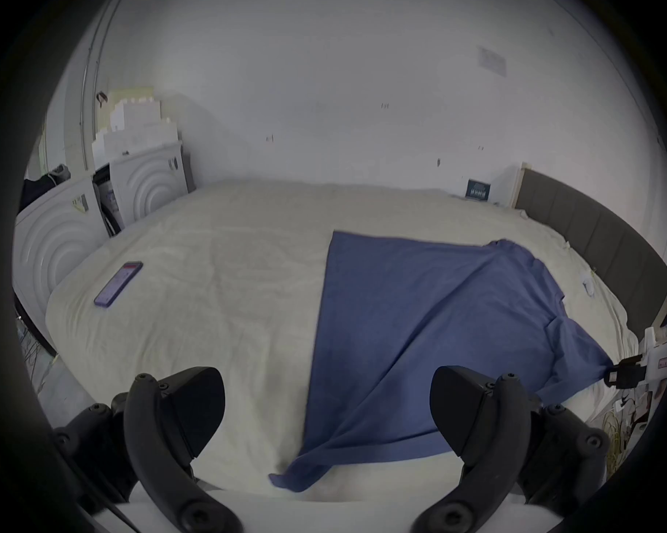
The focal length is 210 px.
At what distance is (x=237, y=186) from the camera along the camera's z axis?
98.4cm

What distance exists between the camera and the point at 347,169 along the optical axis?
109.2cm

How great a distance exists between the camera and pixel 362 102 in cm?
86.7

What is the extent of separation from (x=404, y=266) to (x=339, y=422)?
0.312 m

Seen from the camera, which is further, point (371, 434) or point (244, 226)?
point (244, 226)

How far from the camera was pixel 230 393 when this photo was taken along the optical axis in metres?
0.194

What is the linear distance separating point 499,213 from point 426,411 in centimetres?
104.1

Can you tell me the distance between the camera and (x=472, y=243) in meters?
0.519

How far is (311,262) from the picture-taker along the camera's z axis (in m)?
0.413

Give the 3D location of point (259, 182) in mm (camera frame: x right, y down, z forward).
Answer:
(-412, -472, 1048)

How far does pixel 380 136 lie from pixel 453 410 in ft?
3.952

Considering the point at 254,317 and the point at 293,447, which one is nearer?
the point at 293,447

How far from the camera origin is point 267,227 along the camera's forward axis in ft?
1.774

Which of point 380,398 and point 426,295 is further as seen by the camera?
point 426,295

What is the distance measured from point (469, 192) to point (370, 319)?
1.229 metres

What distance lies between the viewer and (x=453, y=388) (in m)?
0.069

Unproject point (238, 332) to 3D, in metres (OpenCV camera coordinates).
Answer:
(-0.137, 0.095, 0.269)

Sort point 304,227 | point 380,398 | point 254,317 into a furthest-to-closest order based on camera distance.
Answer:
point 304,227, point 254,317, point 380,398

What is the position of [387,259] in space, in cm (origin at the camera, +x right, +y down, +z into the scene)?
(11.4, -1.4, 42.3)

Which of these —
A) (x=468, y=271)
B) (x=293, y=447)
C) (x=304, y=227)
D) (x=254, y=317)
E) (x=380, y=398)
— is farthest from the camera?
(x=304, y=227)

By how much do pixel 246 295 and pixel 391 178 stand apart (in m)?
1.062

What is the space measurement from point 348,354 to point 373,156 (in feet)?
3.581

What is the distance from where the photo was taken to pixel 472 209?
80.4 cm
